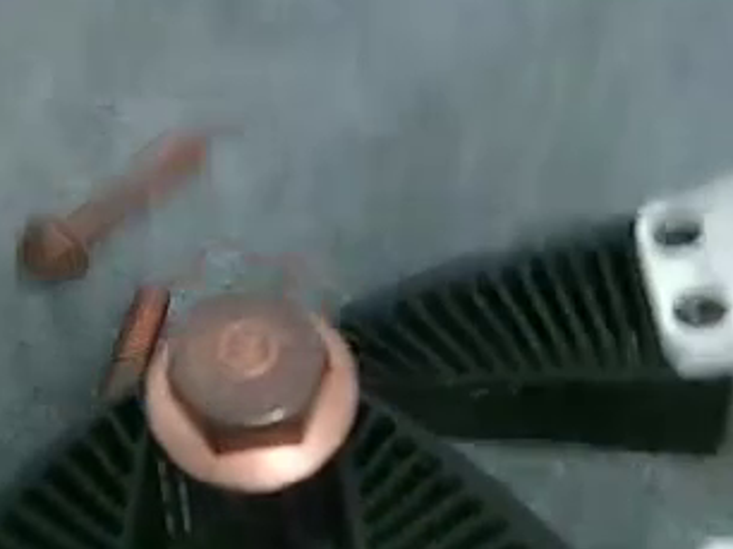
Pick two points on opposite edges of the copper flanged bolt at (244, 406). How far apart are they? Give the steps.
Real size ≈ 2.1 cm
Opposite edges: (208, 480), (296, 305)
Size in the image = √((296 − 208)² + (480 − 305)²) = 196 px
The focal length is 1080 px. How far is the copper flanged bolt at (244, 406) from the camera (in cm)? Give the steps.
Distance from the camera = focal length × real size / size in the image = 1080 × 2.1 / 196 = 11.6 cm
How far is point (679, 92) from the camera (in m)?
0.437
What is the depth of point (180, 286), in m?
0.305
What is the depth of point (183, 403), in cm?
11.2
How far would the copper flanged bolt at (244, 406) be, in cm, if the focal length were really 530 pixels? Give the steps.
Distance from the camera = focal length × real size / size in the image = 530 × 2.1 / 196 = 5.7 cm
